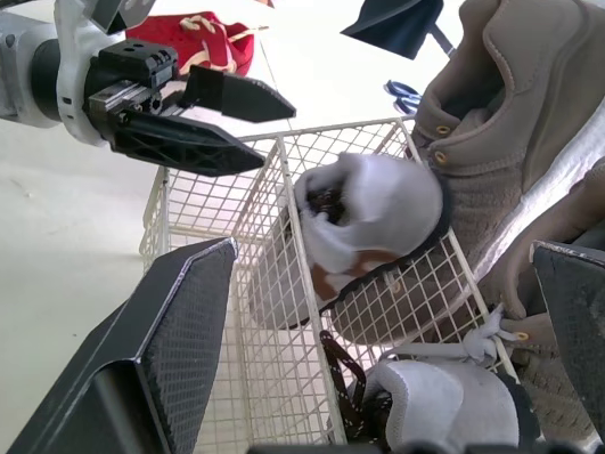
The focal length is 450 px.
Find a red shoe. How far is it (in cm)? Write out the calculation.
Location: (209, 43)
Edges: (190, 65), (191, 15)
Size in the image = sqrt((191 - 190)^2 + (65 - 15)^2) = 50 px
Physical size ≈ 5.3 cm
Depth = focal length * physical size / size in the image = 450 * 5.3 / 50 = 47.7 cm
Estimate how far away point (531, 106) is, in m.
0.22
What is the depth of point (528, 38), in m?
0.21
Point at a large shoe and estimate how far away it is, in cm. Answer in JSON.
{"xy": [553, 79], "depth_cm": 21.6}
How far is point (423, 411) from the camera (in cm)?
15.9
